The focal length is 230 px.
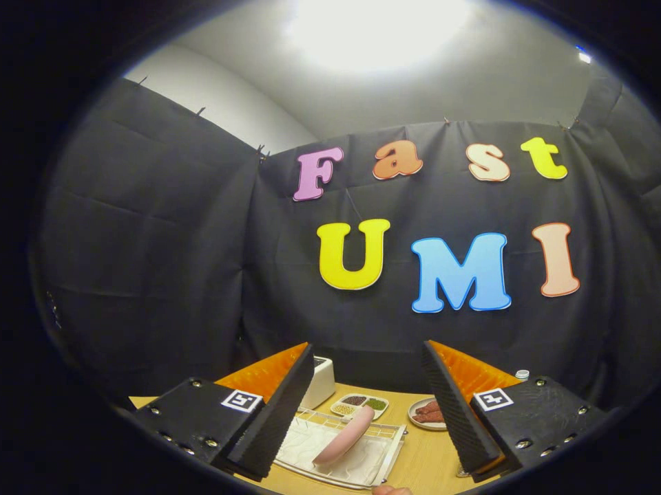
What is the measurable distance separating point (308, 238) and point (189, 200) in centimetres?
61.6

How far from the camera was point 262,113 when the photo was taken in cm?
169.6

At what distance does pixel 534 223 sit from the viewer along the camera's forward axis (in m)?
0.56

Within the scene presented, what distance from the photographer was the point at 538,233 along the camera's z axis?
543mm

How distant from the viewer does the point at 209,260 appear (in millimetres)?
955

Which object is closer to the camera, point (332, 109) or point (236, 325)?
point (236, 325)

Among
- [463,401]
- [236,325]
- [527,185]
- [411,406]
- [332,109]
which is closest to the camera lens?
[463,401]

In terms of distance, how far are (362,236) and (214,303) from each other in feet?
2.52

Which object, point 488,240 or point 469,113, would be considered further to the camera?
point 469,113

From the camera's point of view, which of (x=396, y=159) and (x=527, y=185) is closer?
(x=527, y=185)

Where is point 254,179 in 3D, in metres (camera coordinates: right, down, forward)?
(-0.452, -0.448, 1.203)

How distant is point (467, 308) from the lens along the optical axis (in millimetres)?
618

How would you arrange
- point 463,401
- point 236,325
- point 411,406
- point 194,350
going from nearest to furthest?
1. point 463,401
2. point 411,406
3. point 194,350
4. point 236,325

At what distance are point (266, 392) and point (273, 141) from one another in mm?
2178

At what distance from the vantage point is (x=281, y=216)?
3.545 ft

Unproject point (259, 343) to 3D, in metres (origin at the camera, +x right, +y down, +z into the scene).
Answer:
(-0.358, 0.513, 0.957)

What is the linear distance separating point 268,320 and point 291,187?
2.433 ft

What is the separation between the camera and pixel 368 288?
0.79m

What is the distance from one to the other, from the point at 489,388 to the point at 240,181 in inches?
51.22

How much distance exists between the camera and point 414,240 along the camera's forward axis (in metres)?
0.77

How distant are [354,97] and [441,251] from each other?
1936mm

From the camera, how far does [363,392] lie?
619mm

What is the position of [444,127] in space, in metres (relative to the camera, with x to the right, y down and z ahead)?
(0.510, -0.681, 0.841)
